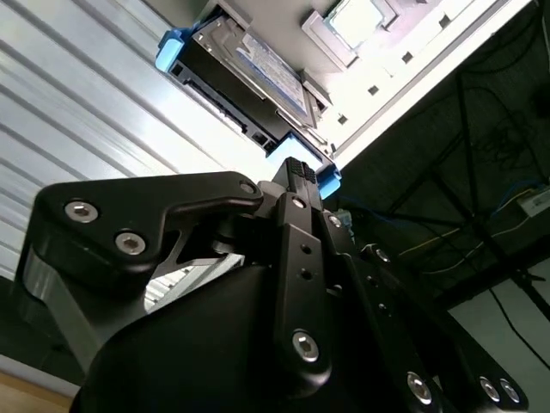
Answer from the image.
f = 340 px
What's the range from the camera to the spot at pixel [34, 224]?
around 69 millimeters

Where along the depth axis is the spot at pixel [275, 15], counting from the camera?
around 284 millimeters

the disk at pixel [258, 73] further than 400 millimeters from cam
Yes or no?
no

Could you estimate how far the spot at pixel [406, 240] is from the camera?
around 1452 millimeters

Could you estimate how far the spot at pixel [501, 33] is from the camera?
around 1048 millimeters

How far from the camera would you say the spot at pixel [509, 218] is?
around 1407 millimeters

